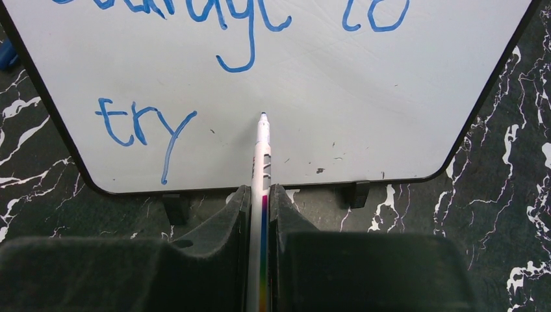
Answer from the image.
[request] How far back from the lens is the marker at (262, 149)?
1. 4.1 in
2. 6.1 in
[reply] 2
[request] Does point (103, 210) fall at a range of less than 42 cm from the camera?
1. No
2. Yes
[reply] 2
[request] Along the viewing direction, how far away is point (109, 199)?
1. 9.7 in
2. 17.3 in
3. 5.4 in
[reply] 1
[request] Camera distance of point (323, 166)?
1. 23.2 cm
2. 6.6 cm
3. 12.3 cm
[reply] 1
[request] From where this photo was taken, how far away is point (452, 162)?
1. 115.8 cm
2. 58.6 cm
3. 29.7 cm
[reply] 3
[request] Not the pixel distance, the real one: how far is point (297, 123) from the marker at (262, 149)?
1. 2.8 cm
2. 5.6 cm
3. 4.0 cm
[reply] 2
